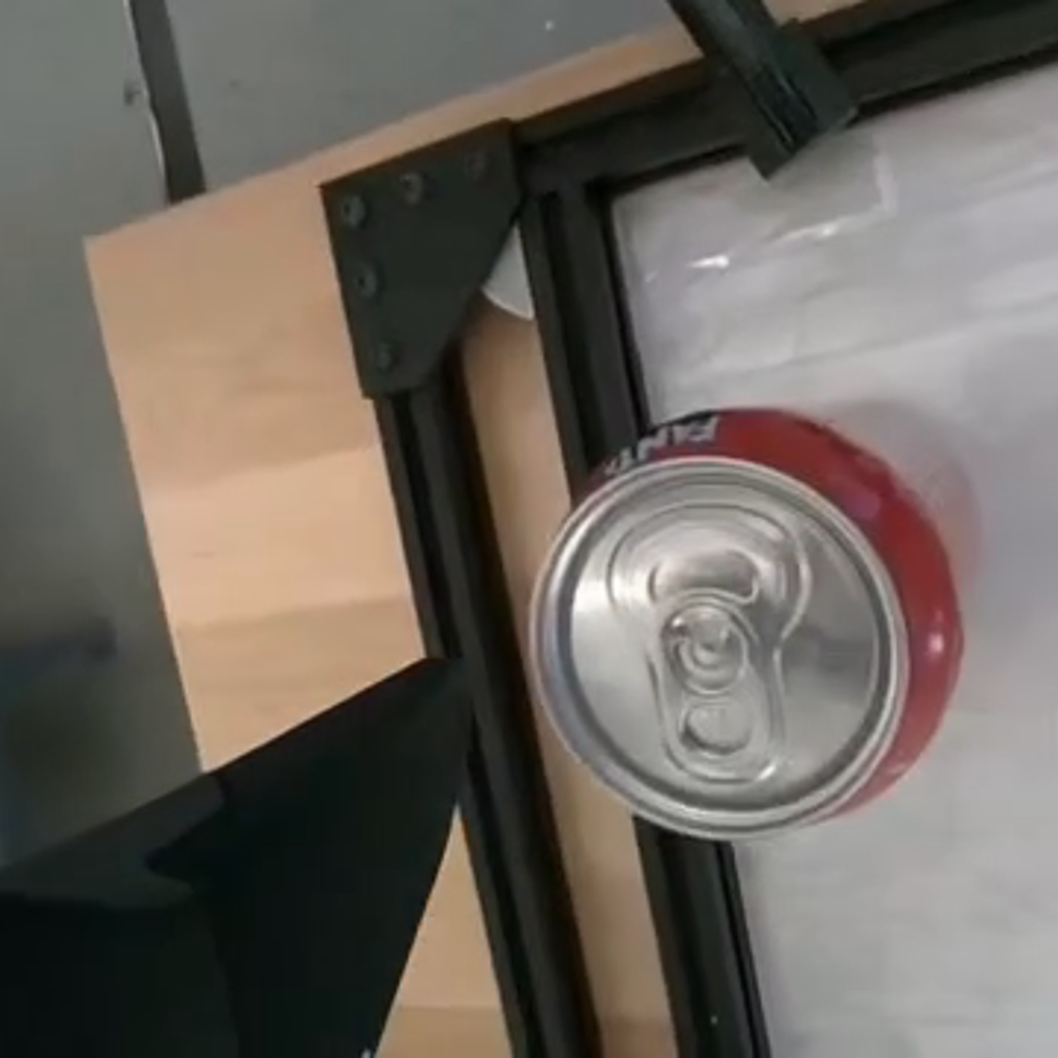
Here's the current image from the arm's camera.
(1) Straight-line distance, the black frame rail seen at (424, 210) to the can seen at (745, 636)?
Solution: 17.4 cm.
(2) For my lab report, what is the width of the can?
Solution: 6.4 cm.
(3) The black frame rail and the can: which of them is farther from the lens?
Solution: The black frame rail.
